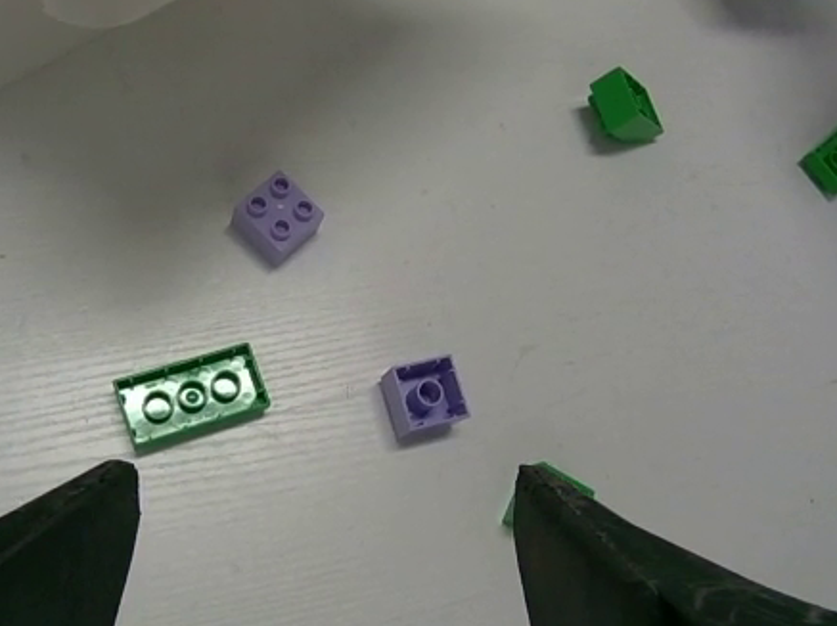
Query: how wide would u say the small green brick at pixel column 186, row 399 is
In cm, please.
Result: 3.5 centimeters or so.
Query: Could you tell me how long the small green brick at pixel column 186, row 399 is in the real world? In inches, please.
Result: Roughly 2.5 inches.
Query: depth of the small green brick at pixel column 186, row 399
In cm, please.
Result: Close to 34.1 centimeters.
